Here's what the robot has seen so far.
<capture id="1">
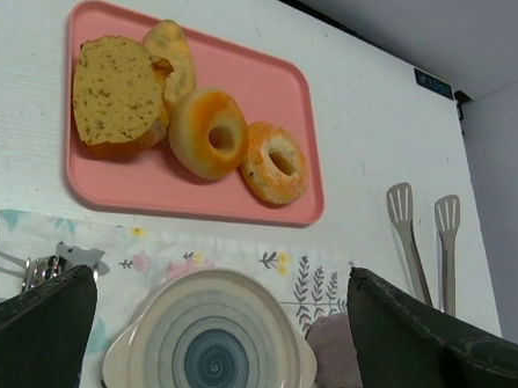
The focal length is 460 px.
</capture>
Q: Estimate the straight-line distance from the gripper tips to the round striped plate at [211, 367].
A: 0.301 m away.
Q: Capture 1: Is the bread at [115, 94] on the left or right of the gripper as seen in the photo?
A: The bread at [115, 94]? left.
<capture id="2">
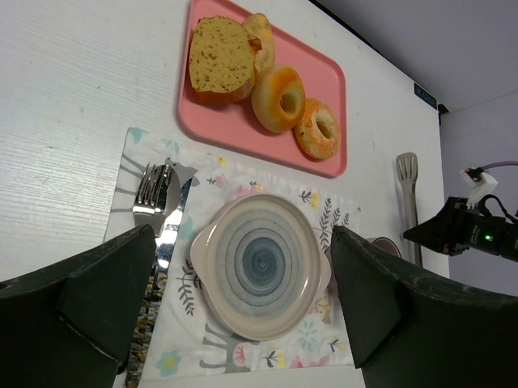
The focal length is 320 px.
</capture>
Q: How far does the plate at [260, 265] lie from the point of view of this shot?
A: 0.417 m or so.
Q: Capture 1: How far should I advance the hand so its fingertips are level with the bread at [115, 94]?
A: About 0.271 m, forward only.
